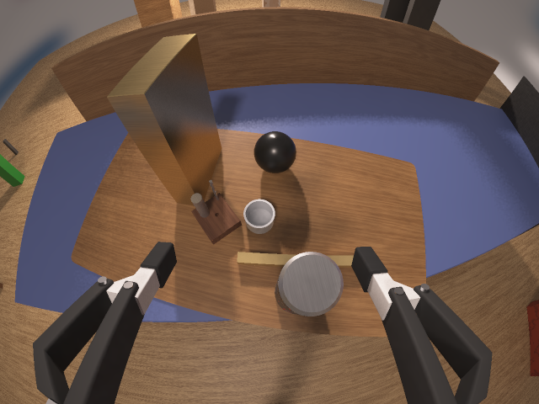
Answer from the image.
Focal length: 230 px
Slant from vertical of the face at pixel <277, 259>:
89 deg
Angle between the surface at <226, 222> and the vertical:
89 deg
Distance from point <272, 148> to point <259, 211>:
10 cm
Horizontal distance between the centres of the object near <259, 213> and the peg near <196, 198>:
9 cm
